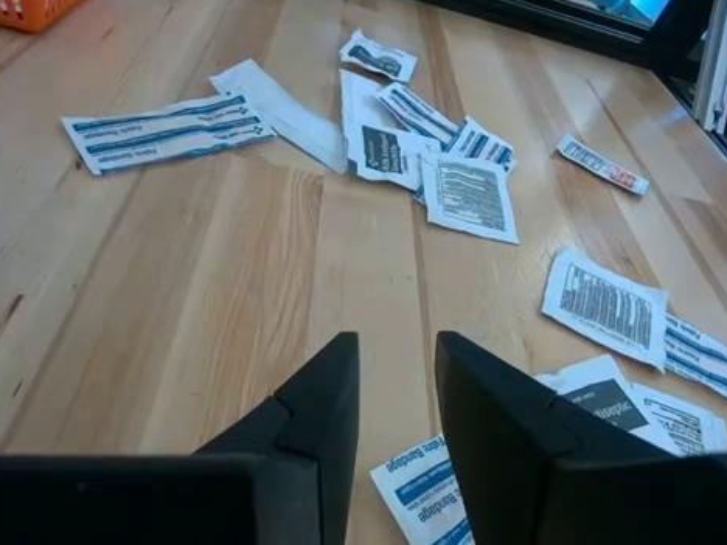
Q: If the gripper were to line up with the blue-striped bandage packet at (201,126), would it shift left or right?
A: Left
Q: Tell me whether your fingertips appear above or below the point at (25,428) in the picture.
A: Above
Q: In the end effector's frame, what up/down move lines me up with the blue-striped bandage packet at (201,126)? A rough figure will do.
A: Up 4 cm
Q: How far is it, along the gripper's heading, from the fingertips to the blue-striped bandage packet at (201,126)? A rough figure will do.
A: 15 cm
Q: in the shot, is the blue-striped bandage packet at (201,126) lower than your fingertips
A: No
